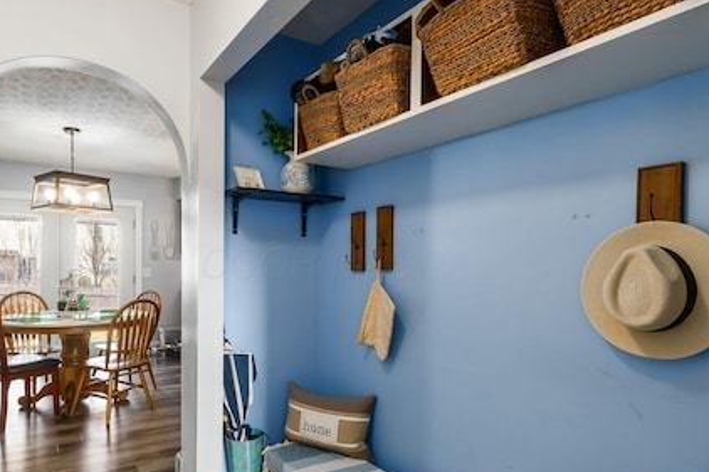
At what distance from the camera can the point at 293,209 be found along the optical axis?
243cm

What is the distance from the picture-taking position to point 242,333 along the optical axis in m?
2.24

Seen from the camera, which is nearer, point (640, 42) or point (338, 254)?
point (640, 42)

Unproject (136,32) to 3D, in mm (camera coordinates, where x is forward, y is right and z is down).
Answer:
(2062, -987, -913)

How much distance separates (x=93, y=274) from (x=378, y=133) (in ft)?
18.1

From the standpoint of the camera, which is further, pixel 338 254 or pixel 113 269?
pixel 113 269

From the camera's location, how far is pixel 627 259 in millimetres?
1224

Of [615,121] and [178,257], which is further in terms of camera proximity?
[178,257]

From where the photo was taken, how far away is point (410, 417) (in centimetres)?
194

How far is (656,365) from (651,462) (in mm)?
255

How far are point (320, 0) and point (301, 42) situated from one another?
0.34m

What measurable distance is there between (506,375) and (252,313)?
1.22m

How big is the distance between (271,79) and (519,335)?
1689 mm

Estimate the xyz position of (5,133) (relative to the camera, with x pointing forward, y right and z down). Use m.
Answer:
(4.22, -3.36, -0.99)

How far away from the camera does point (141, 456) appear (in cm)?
281

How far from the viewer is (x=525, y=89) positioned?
1.36m

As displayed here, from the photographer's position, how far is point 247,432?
2.12 metres

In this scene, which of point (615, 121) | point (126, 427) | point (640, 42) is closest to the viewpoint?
point (640, 42)

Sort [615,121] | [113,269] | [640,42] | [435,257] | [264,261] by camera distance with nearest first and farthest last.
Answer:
1. [640,42]
2. [615,121]
3. [435,257]
4. [264,261]
5. [113,269]

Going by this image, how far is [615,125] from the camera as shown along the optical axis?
1393 mm

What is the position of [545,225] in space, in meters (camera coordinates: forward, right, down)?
(1.53, 0.59, -0.03)

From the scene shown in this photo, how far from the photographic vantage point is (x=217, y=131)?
2.13 m

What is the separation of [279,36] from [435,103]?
1.30 m
